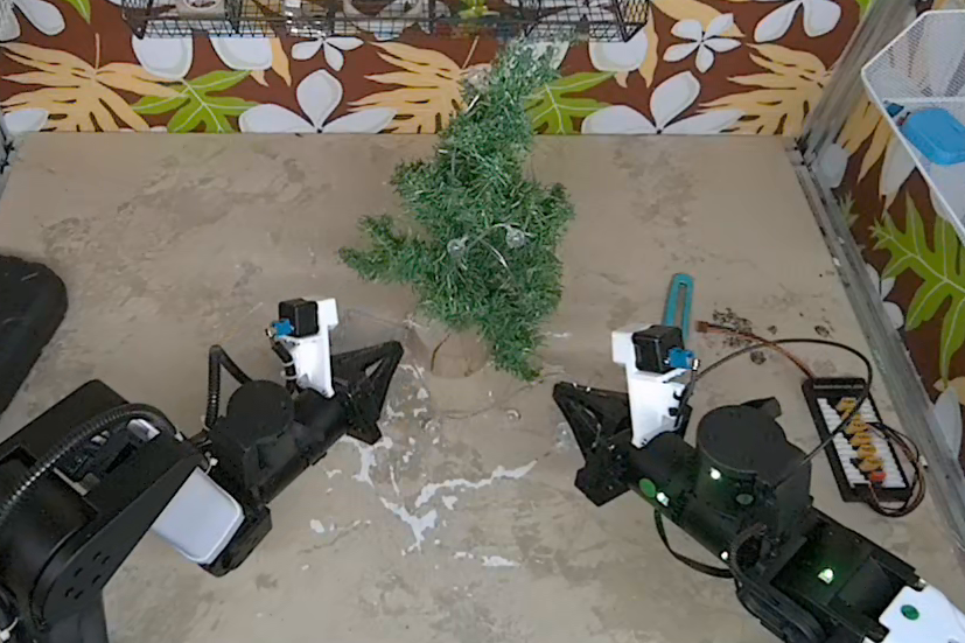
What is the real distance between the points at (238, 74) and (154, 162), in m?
0.17
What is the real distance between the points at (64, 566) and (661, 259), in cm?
86.3
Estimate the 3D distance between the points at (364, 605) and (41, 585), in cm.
44.4
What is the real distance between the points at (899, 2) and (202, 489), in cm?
102.0
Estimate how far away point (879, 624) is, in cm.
53.8
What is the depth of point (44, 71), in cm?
117.8
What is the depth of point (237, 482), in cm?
71.9
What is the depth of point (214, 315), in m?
1.05
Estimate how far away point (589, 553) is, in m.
0.87
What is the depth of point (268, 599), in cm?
84.7
